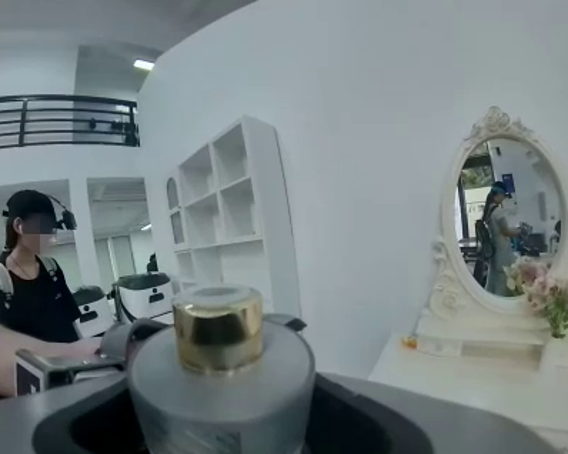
The spot at column 250, row 220 is how far from the camera? Tell me briefly.
1.35 meters from the camera.
Is it the bottle seen at column 220, row 420 or the spot at column 229, row 147 that's farther from the camera? Answer in a sentence.
My answer is the spot at column 229, row 147.
Let me know the depth of the spot at column 253, row 367. Answer in a sentence.
It's roughly 0.06 meters from the lens.
